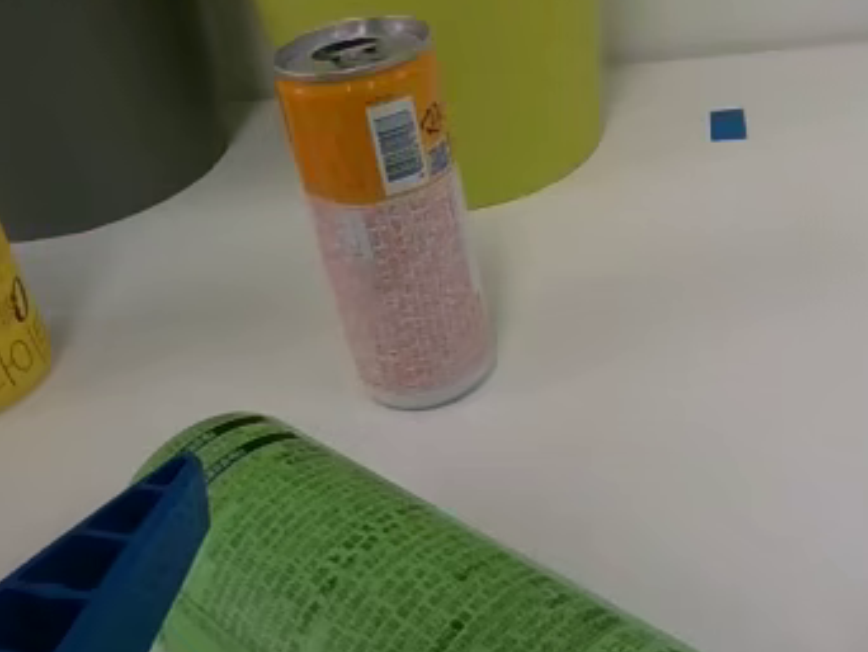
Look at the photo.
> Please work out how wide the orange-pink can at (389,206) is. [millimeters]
Approx. 49mm
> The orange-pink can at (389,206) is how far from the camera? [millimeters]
Approx. 319mm
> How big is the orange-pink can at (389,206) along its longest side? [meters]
Approx. 0.138m
